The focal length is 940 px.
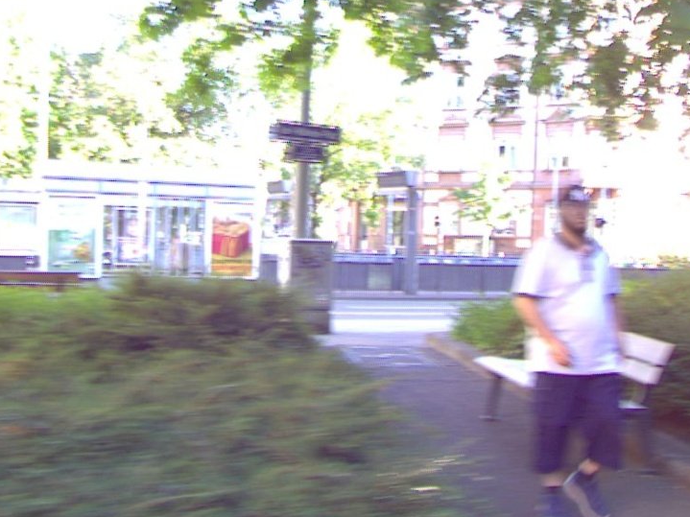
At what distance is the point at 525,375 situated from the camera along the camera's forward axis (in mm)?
4937

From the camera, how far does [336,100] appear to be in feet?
144

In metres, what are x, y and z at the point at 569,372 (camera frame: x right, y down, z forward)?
(1.14, 0.56, 4.95)

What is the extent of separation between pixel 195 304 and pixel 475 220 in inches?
2024

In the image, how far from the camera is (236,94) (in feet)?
142

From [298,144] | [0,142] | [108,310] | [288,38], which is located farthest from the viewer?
[0,142]

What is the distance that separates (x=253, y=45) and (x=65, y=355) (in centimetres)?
386

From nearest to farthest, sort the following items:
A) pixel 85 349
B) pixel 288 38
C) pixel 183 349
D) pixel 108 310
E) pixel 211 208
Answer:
pixel 183 349 → pixel 85 349 → pixel 108 310 → pixel 288 38 → pixel 211 208

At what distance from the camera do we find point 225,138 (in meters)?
43.7

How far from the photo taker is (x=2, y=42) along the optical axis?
141 feet

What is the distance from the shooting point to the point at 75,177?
2110cm

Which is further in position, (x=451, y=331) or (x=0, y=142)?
(x=0, y=142)

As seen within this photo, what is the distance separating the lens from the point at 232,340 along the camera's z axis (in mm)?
6061

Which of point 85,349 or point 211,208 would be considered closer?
point 85,349

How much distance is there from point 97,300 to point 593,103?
9.90 metres

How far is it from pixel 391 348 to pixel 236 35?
409 centimetres

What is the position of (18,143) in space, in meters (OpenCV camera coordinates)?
(-14.33, -4.85, 40.38)

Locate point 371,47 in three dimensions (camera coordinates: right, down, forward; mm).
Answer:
(259, -2093, 9803)

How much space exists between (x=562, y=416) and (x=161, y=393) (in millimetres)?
2131

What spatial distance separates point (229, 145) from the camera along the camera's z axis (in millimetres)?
43688

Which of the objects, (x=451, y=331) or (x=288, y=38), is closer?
(x=288, y=38)

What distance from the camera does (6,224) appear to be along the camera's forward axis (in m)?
29.6

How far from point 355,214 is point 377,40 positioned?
50757 mm
